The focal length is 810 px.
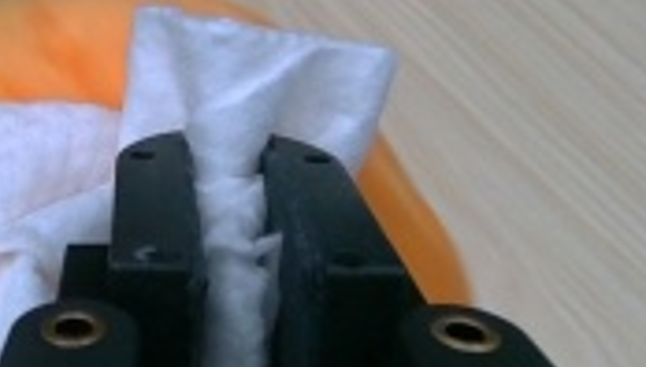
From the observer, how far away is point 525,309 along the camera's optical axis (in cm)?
24.8

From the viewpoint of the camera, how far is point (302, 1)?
1.017 feet

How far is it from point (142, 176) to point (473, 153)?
20.5cm

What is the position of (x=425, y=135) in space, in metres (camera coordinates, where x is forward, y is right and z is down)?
(0.282, 0.032, -0.016)

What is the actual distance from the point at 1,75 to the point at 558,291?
0.183m

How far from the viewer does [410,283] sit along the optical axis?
7.7 centimetres

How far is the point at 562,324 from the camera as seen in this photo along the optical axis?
24.8 cm

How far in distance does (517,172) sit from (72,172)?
0.199 metres

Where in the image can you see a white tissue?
(239,109)

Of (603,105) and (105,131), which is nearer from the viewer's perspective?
(105,131)

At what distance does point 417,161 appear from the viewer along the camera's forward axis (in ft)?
0.898

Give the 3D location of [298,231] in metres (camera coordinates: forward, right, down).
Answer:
(0.083, -0.003, 0.005)

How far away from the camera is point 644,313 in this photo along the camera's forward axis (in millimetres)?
258

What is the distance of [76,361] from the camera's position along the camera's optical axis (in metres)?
0.061

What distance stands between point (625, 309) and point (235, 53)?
0.180 m

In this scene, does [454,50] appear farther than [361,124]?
Yes

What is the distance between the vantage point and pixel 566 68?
31.8 centimetres

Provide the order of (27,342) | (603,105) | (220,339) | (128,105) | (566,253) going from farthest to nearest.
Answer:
1. (603,105)
2. (566,253)
3. (128,105)
4. (220,339)
5. (27,342)
